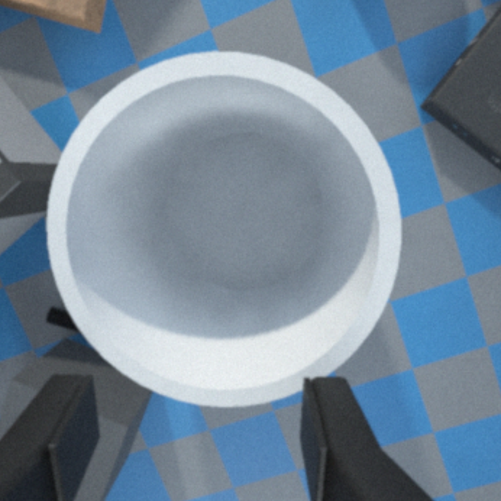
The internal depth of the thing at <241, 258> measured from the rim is 82 millimeters.
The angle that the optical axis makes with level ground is 80 deg.
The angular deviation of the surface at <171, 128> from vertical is 4 deg.
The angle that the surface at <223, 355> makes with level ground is 87 deg.
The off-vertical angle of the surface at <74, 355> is 0 deg.
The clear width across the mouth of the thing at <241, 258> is 75 millimeters.
